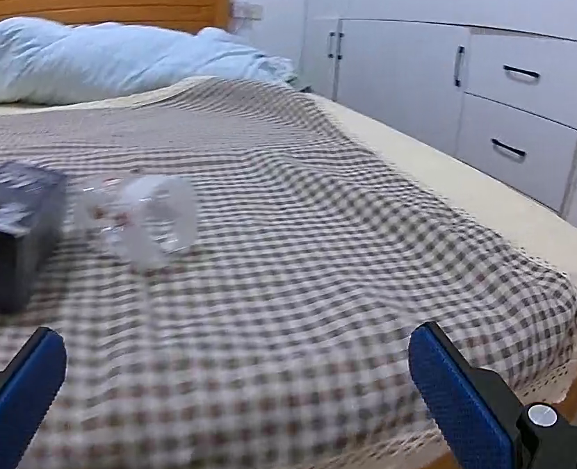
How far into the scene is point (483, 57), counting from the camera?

Approx. 105.4 cm.

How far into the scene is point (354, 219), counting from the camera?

Approx. 41.1 cm.

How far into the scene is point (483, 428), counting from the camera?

Approx. 7.8 cm.

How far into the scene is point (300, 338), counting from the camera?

Approx. 24.6 cm.

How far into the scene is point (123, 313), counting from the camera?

Approx. 24.9 cm.

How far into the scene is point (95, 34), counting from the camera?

Approx. 90.4 cm.

